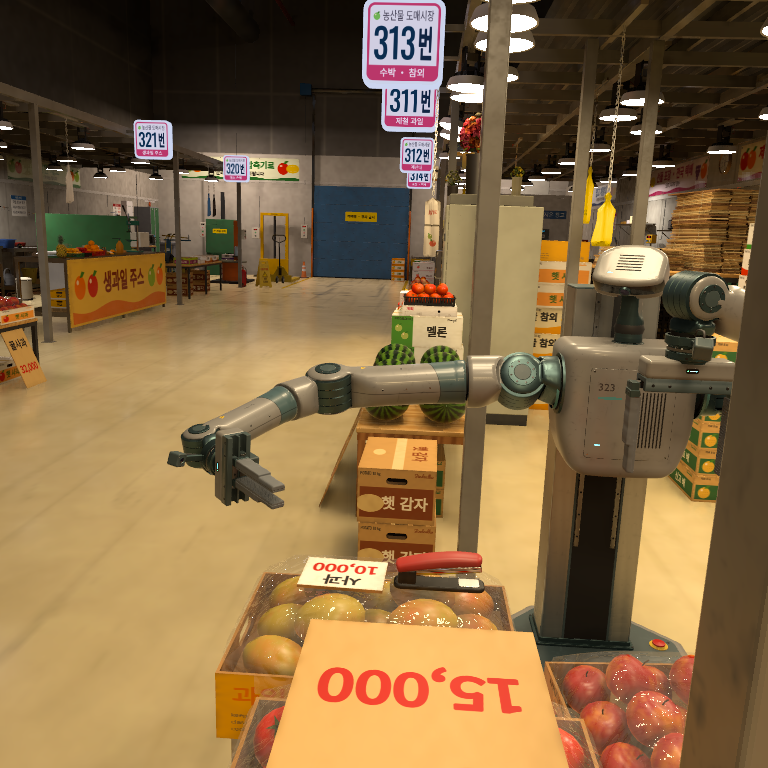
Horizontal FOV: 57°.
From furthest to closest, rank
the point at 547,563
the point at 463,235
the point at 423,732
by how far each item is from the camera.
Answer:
the point at 463,235 > the point at 547,563 > the point at 423,732

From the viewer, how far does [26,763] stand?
174.8 centimetres

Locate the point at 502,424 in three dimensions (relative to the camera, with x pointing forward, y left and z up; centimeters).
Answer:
(503.6, -84.8, -29.0)

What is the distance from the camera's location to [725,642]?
1.239ft

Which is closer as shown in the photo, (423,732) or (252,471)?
(423,732)

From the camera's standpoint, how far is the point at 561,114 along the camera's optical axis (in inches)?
290.98

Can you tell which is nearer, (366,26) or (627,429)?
(627,429)

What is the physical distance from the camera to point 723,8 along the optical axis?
13.971ft

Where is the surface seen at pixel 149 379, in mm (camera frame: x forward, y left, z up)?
(6154, 2049, 39)

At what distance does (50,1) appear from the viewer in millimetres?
14325

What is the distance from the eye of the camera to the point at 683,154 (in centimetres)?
1027.0

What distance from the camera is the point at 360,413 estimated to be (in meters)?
3.46

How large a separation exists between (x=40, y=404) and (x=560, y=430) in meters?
4.64

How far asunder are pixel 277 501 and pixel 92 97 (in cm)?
1781.6

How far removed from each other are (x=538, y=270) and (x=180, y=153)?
8.95m

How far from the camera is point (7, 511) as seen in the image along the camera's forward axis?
325.9 centimetres

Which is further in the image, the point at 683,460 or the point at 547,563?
the point at 683,460

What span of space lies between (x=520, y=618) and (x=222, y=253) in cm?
1903.6

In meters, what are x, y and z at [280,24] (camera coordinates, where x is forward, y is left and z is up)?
(19.192, 2.821, 9.798)

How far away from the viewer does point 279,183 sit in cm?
2006.8

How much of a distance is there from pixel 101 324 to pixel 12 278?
14.176 ft

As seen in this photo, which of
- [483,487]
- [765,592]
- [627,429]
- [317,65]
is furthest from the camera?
[317,65]

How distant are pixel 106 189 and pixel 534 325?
1506.6 cm
